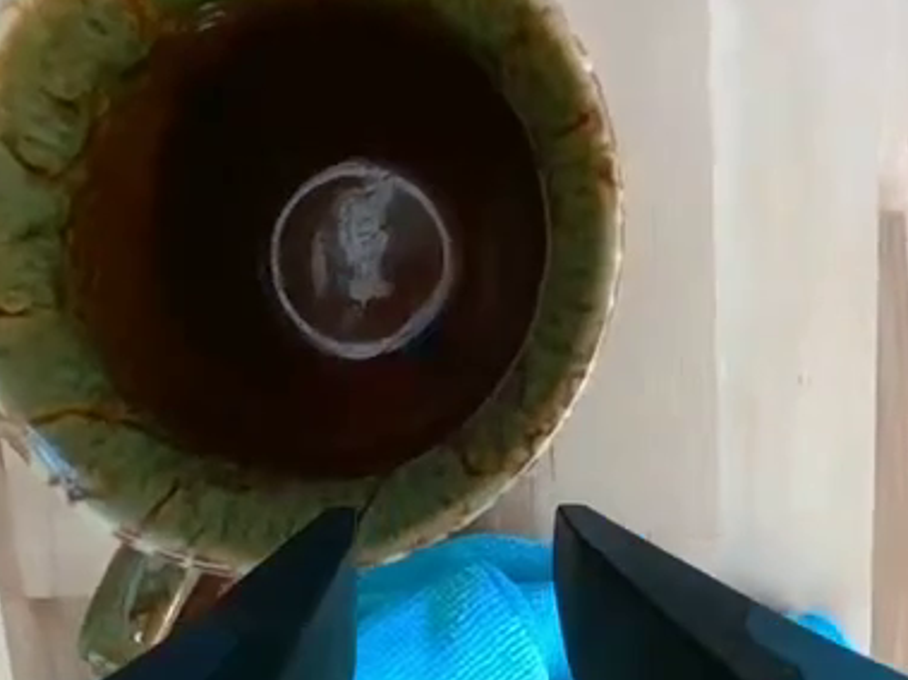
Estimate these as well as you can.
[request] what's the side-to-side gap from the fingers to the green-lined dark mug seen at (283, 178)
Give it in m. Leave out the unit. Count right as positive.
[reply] -0.038
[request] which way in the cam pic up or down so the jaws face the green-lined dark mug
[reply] up
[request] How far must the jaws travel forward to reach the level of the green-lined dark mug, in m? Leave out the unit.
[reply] 0.115
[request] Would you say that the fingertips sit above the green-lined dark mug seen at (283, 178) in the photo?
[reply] no
